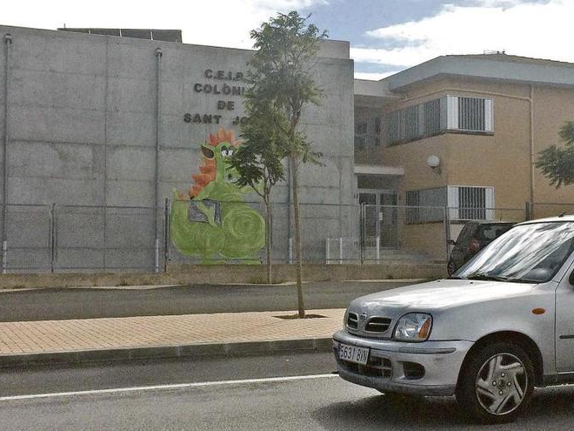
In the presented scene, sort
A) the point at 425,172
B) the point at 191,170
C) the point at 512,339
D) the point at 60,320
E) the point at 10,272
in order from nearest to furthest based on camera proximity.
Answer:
the point at 512,339 → the point at 60,320 → the point at 10,272 → the point at 191,170 → the point at 425,172

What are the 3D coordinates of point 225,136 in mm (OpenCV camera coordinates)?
(-2004, -2591, 26626)

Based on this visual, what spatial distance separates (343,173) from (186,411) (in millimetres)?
21777

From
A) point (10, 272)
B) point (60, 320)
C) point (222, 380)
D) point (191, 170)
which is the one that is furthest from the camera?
point (191, 170)

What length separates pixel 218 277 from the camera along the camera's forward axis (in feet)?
73.0

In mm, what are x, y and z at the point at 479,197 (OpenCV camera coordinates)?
(7235, -687, 30154)

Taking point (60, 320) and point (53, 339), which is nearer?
point (53, 339)

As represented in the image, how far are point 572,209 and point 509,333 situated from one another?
26425mm

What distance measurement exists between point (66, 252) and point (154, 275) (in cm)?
320

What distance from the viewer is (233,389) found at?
755cm

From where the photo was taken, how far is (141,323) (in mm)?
12640

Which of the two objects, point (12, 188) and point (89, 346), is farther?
point (12, 188)

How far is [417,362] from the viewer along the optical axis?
223 inches

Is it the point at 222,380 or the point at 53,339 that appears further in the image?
the point at 53,339

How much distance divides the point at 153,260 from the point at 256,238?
334 centimetres

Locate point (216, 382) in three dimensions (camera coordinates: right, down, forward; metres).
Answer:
(-0.69, 1.64, 7.99)

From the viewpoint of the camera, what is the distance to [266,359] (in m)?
9.68

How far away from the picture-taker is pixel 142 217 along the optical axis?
24049mm

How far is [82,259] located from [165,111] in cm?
561

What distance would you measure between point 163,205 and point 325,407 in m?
19.6

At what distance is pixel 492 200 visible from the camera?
99.2ft

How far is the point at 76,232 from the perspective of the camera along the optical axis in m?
23.4

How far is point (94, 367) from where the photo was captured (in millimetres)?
9227
